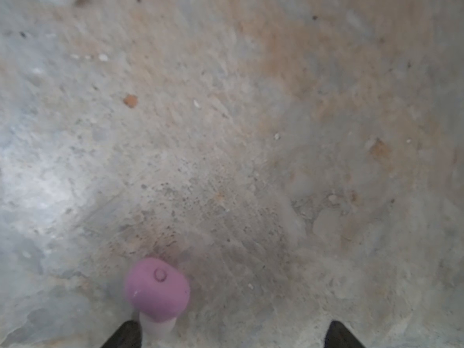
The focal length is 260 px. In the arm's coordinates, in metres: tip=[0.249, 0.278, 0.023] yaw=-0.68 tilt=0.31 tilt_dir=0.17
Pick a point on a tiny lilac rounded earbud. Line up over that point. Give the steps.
Tiny lilac rounded earbud: at (158, 291)
Where the gripper would land: (225, 314)
Gap right in the picture ≈ -0.024 m
Gap up in the picture ≈ 0.019 m
Picture right, in the arm's axes = (cos(yaw), sin(yaw)) = (cos(-0.68), sin(-0.68)) = (0.778, -0.629)
Picture up, in the arm's axes = (-sin(yaw), cos(yaw)) = (0.629, 0.778)
Move = gap right × picture right + gap up × picture up = -0.024 × (0.778, -0.629) + 0.019 × (0.629, 0.778) = (-0.007, 0.030) m
Target = tip + move = (0.249, 0.278) + (-0.007, 0.030) = (0.242, 0.308) m
Length of the move = √((-0.007)² + 0.030²) = 0.031 m
Lined up before the move (within 0.02 m)? 0.031 ≥ 0.02, so no
